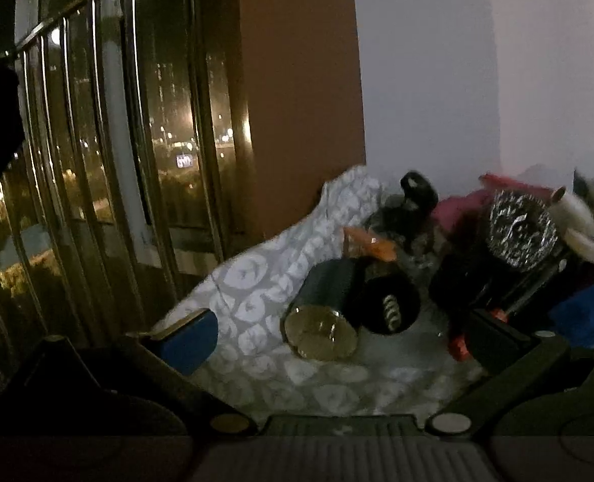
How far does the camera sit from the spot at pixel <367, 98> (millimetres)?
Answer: approx. 321 millimetres
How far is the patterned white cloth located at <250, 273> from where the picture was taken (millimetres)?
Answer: approx. 209 millimetres
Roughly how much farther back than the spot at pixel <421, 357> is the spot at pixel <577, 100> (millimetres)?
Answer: approx. 43 millimetres
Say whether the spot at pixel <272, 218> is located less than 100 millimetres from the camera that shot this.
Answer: no
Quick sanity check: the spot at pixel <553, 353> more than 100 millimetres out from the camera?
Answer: no
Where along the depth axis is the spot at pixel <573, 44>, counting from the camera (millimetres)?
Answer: approx. 214 millimetres
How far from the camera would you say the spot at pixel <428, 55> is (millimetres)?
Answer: approx. 280 millimetres
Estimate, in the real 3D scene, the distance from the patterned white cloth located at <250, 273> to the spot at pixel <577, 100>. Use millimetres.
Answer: approx. 291 millimetres
